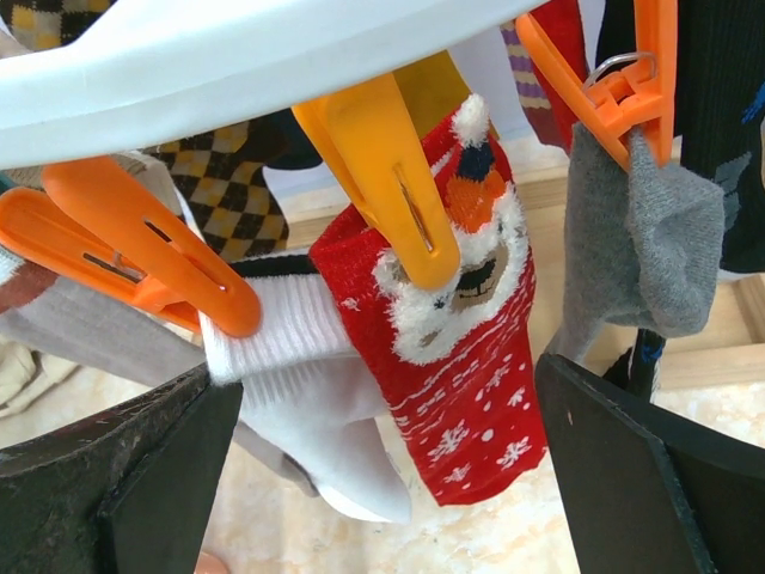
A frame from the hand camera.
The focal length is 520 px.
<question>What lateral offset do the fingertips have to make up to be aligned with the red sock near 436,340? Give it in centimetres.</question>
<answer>Right: 1.4 cm</answer>
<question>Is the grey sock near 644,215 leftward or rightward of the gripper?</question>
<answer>Right</answer>
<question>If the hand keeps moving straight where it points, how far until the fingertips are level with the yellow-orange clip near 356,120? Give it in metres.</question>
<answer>Around 0.012 m</answer>
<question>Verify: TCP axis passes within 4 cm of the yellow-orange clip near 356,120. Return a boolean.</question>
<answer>False</answer>
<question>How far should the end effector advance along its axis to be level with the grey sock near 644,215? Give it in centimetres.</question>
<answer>Around 1.9 cm</answer>
